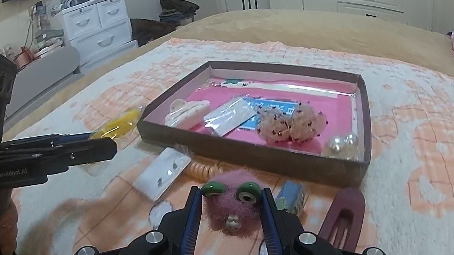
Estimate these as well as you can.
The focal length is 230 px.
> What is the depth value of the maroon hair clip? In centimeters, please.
Around 16.5 centimetres
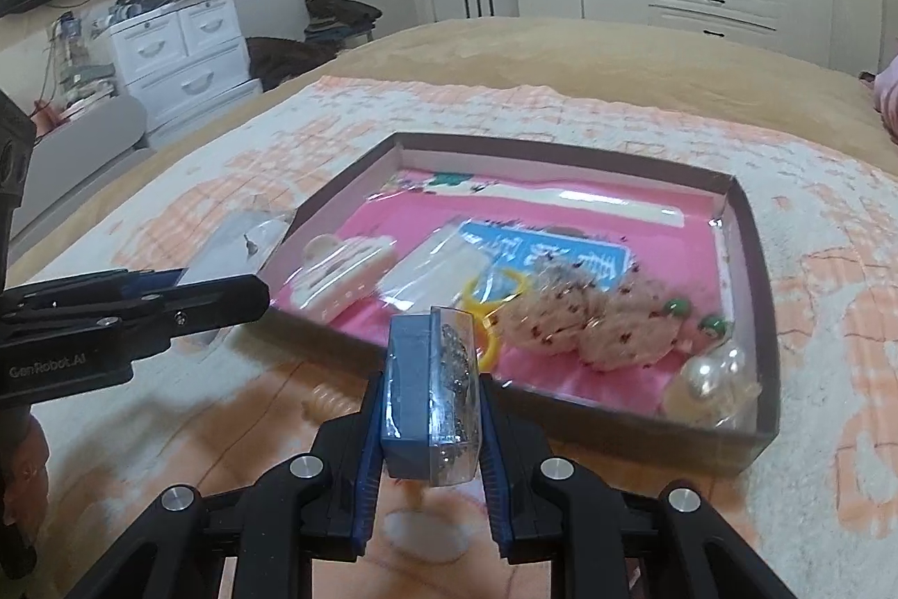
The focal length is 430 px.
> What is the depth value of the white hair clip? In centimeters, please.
Around 24.9 centimetres
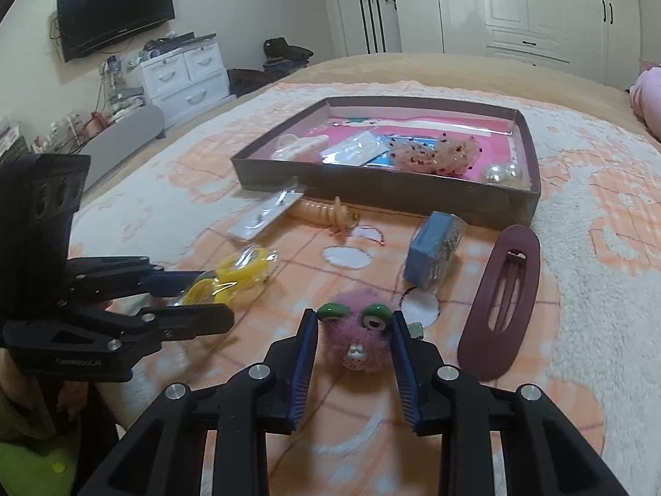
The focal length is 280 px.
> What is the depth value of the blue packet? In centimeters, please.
Around 15.3 centimetres
